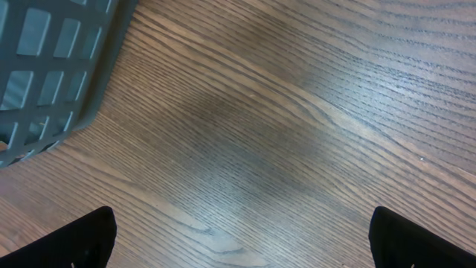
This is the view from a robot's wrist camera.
Advance the TCP 0.06 metres along its approach direction: would it remain short of the grey plastic basket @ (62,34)? -> Yes
Operator check: the grey plastic basket left or right of TCP? -> left
